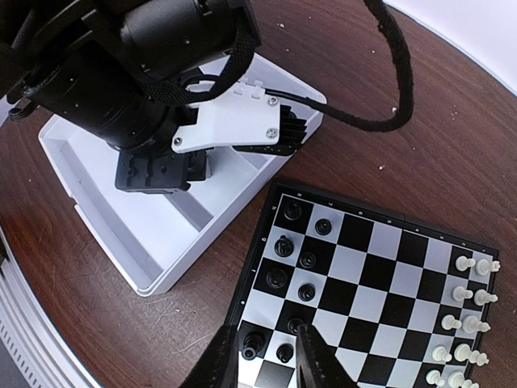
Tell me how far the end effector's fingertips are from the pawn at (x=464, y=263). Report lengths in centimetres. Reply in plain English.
From the fingertips, the distance to the pawn at (x=464, y=263) comes to 24.9 centimetres.
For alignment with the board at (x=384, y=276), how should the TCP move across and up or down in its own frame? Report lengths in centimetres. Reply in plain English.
In the end effector's frame, pointing the fingers straight at the board at (x=384, y=276) calls for a shift of 11.6 centimetres right and 8.3 centimetres down.
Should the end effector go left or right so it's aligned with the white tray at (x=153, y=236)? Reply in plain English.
Horizontally, the white tray is offset from the gripper to the left.
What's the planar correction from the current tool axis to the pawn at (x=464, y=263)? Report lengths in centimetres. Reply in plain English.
The in-plane displacement from the gripper axis to the pawn at (x=464, y=263) amounts to 20.8 centimetres right and 7.2 centimetres down.
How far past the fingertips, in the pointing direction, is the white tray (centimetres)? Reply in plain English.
Along where the gripper points, the separation between its tips and the white tray is 17.3 centimetres.
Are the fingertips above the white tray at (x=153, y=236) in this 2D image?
No.
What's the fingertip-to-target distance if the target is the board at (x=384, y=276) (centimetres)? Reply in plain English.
Straight-line range from the fingertips to the board: 18.8 centimetres.
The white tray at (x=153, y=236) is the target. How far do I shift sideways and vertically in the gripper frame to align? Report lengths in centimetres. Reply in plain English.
In the end effector's frame, pointing the fingers straight at the white tray at (x=153, y=236) calls for a shift of 12.0 centimetres left and 6.9 centimetres down.
